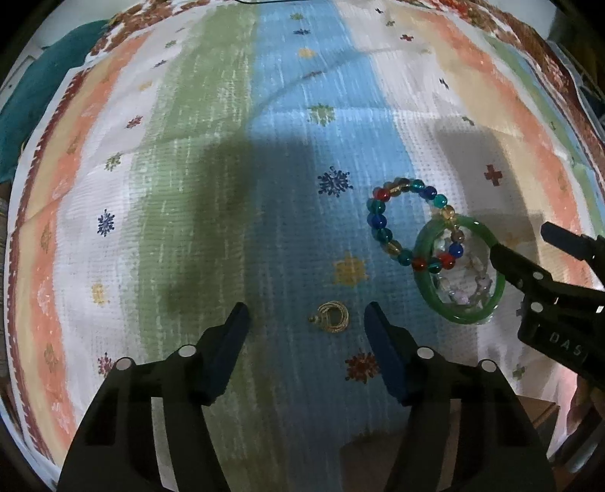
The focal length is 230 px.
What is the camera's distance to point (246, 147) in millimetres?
152

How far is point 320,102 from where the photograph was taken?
15.9 centimetres

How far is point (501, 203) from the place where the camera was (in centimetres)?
14.1

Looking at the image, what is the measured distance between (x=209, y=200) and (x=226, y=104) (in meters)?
0.09

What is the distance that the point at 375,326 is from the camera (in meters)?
0.10

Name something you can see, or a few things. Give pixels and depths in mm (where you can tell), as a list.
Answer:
- small gold ring-shaped ornament (332,319)
- striped cloth (265,151): 152 mm
- multicoloured bead bracelet (378,223)

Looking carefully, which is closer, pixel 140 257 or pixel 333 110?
pixel 140 257

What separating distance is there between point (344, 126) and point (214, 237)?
0.12m

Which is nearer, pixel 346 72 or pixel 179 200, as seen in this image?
pixel 179 200

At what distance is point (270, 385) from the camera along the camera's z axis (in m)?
0.12

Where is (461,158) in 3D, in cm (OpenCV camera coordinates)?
(12.8, -7.5, 14.9)

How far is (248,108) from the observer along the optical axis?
16.2 cm

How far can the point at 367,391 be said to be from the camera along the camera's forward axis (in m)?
0.12

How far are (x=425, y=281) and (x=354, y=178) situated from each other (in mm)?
81

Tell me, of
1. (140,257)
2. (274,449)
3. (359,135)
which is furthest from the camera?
(359,135)

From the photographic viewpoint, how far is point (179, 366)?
6.6 centimetres

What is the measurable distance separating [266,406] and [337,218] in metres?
0.12

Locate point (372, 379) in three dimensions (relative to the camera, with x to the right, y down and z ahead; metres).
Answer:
(0.040, 0.077, 0.120)
